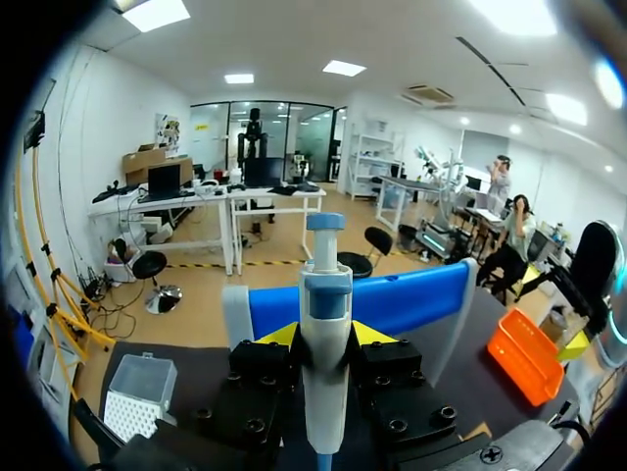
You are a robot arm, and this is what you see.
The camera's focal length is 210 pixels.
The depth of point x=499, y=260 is 168 cm.
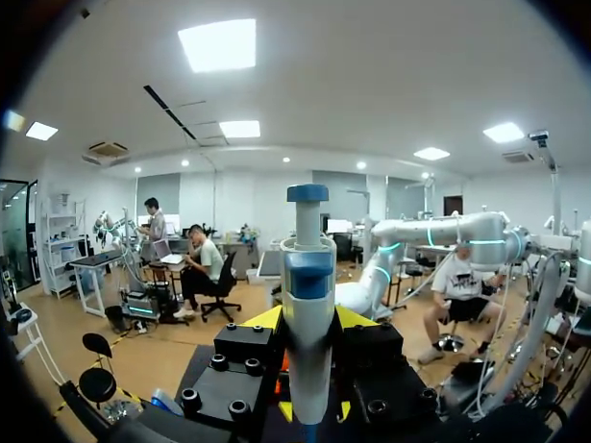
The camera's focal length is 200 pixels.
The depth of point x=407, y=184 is 605 cm.
